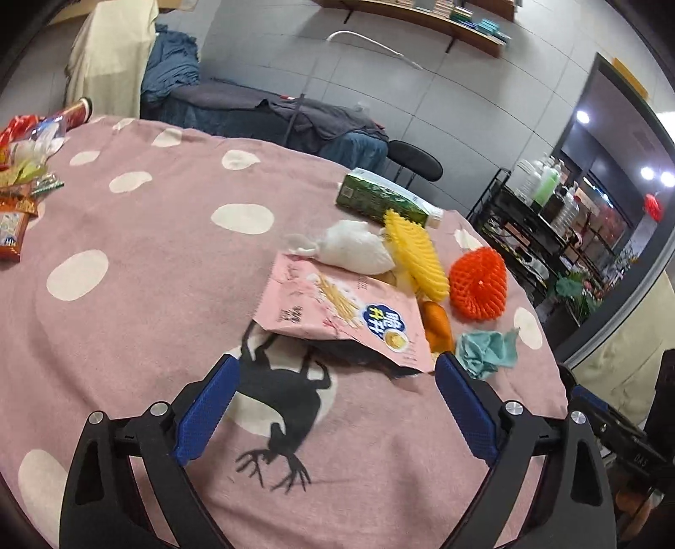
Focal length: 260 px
Depth reading at the pink snack wrapper seen at column 338, row 313?
[A] 0.08m
[B] 0.16m
Answer:
B
Depth reading at the pink-clothed table seen at column 139, row 236?
[A] 0.19m
[B] 0.10m
[C] 0.05m
Answer:
A
Depth reading at pixel column 414, row 179?
[A] 5.27m
[B] 1.31m
[C] 2.63m
Answer:
B
Depth reading at pixel column 238, row 125?
[A] 1.60m
[B] 0.86m
[C] 5.56m
[D] 2.98m
Answer:
B
Depth reading at pixel column 536, row 351?
[A] 0.52m
[B] 0.26m
[C] 0.74m
[D] 0.37m
Answer:
B
Depth reading at pixel column 132, row 283?
[A] 0.16m
[B] 0.25m
Answer:
A
Which one is farther, camera-wise: pixel column 398, row 279 or pixel column 216, row 354?
[A] pixel column 216, row 354
[B] pixel column 398, row 279
Answer:
B
Work out how far pixel column 127, row 364 is from the camera's viewpoint.
[A] 0.06m
[B] 0.11m
Answer:
B
